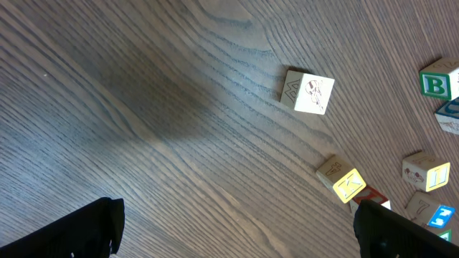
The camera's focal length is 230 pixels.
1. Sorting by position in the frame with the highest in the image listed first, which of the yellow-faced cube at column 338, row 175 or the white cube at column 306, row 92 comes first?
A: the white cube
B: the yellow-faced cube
A
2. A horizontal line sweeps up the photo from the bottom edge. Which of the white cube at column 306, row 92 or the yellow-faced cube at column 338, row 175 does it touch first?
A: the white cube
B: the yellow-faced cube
B
